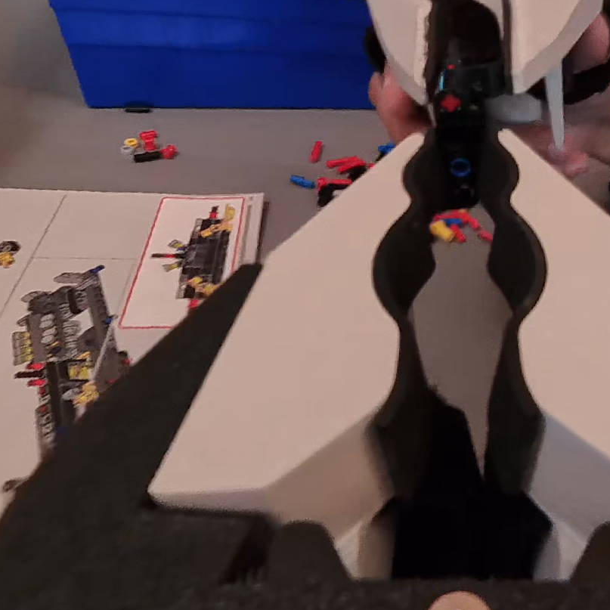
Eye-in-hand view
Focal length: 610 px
<question>Which one is closer to the lens, the surface at [67, 516] or the blue bin at [214, 33], in this image?</question>
<answer>The surface at [67, 516]</answer>
<question>How far off is the surface at [75, 21] from the blue bin at [214, 33]?</question>
<answer>3.3 inches</answer>
<question>the surface at [463, 193] further than 2.6 inches from cam</question>
<answer>Yes</answer>
<question>What distance separates the surface at [381, 349] from the camera?</question>
<answer>3.3 inches</answer>
<question>Where along the depth axis is the surface at [343, 143], counting from the camera?</question>
<answer>18.2 inches</answer>
<question>Please compare the surface at [354, 456] and the surface at [273, 165] and say which is nearer to the camera.</question>
<answer>The surface at [354, 456]</answer>
